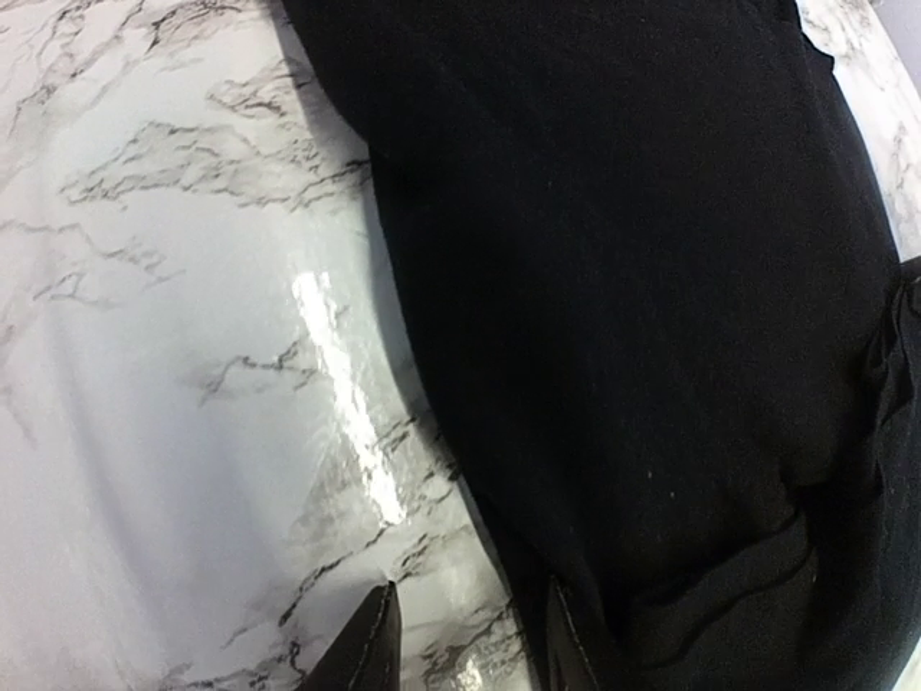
Identify whether the black garment near [643, 258] is left or right of the gripper in the image.
Answer:
right
What is the depth gap between the gripper fingertips and the black garment near [643, 258], along the approach direction only? Answer in m.
Answer:
0.061 metres
